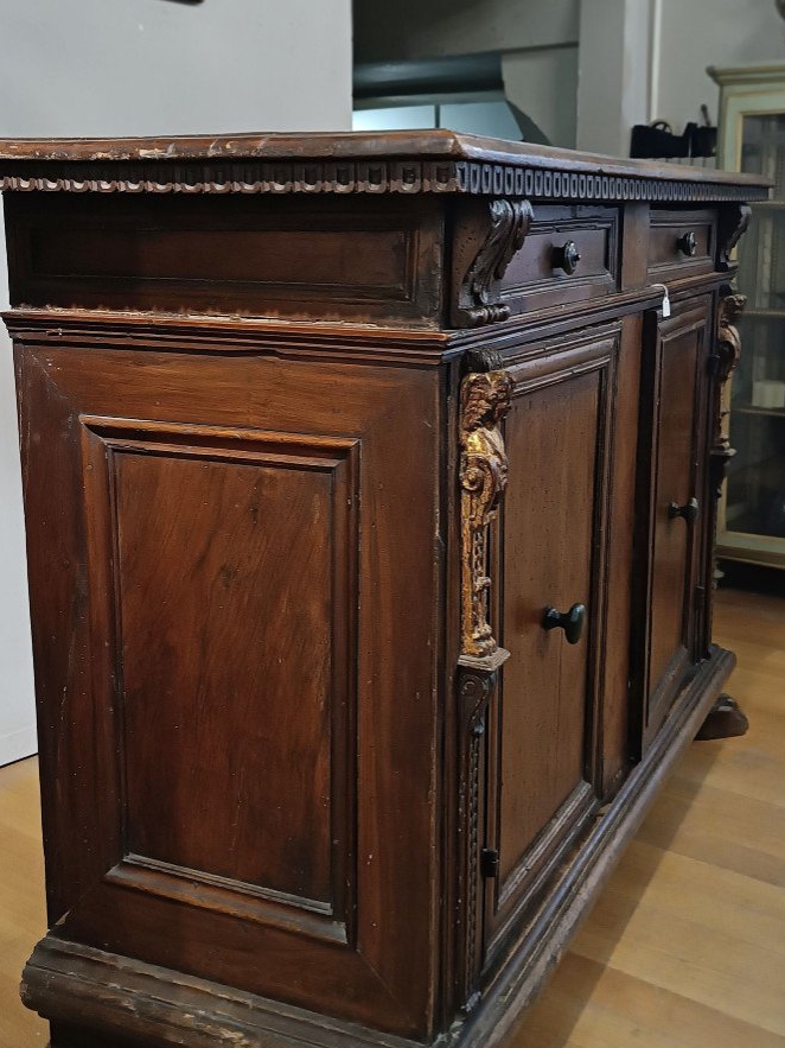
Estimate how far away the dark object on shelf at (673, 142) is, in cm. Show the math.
Edges: (629, 141), (716, 142)
Real size ≈ 25.6 cm
Size in pixels = √((716 − 629)² + (142 − 141)²) = 87 px
Focal length ≈ 1290 px
Depth = focal length × real size ÷ size in pixels = 1290 × 25.6 ÷ 87 = 379.6 cm
